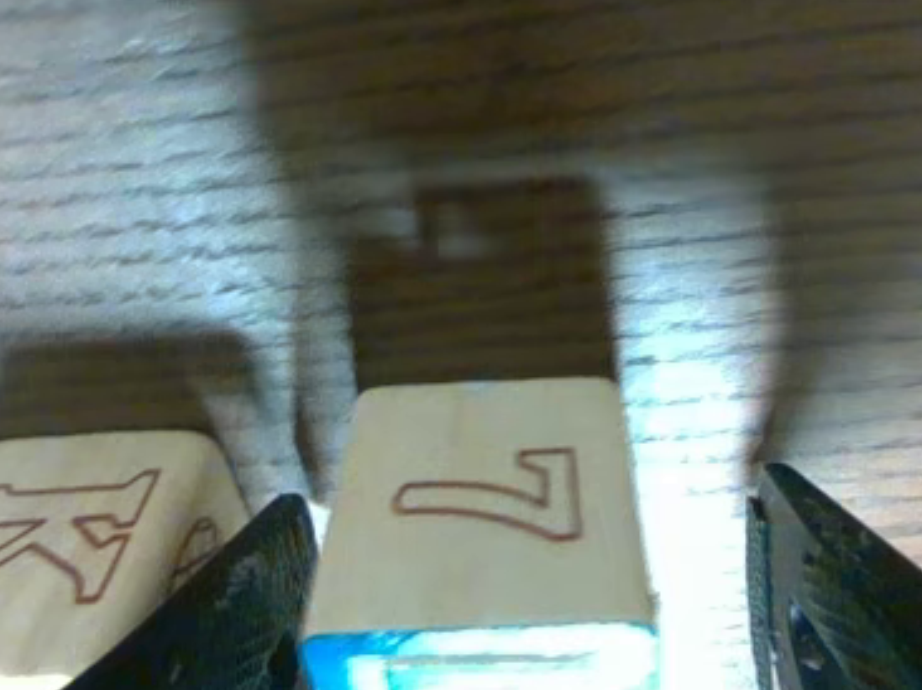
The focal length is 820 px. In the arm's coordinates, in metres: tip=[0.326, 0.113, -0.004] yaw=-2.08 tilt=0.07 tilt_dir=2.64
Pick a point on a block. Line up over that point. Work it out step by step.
Block: pixel (482, 603)
Where the gripper would land: (510, 495)
Error right in the image ≈ -0.002 m
Error up in the image ≈ 0.016 m, ignoring height (the point only appears below the landing spot because of the viewpoint)
Image right, in the arm's axes = (cos(yaw), sin(yaw)) = (cos(-2.08), sin(-2.08)) = (-0.487, -0.873)
Image up, in the arm's axes = (-sin(yaw), cos(yaw)) = (0.873, -0.487)
Move = error right · image right + error up · image up = -0.002 · (-0.487, -0.873) + 0.016 · (0.873, -0.487) = (0.015, -0.006) m
New position = tip + move = (0.326, 0.113) + (0.015, -0.006) = (0.341, 0.107) m
Distance to move = √(0.015² + (-0.006)²) = 0.016 m
Already lined up (within 0.02 m)? 0.016 < 0.02, so yes
